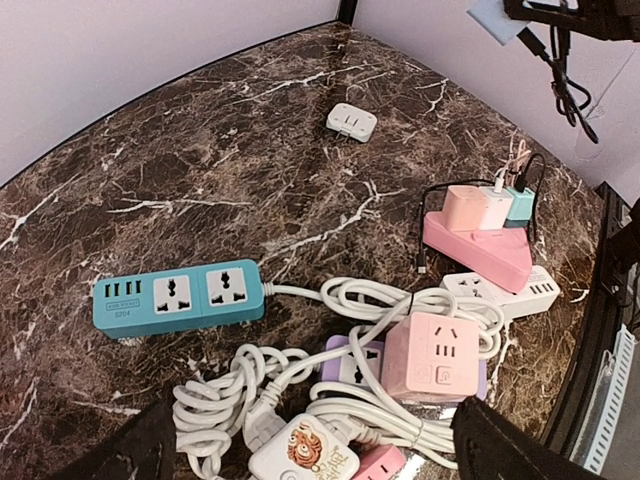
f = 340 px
> If you pan a magnifier upward starting at the photo's bottom edge, which of the white plug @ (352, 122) or the blue power strip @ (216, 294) does it pass over first?
The blue power strip
> If the blue power strip were slid straight up to the top edge of the photo, would it still be in the right half?
No
> If the robot clears objects from right to left in the image, which does it pick first, the white plug or the blue power strip?
The white plug
> In a depth map coloured red for near and blue for far, would the white plug be redder than the blue power strip?
No
> Which way should I slide the picture under the crop box to centre the pink socket cube @ (430, 365), left or right?
Left
> After spinning the image a full circle, would the pink socket cube @ (430, 365) lie left or right of centre?
Right
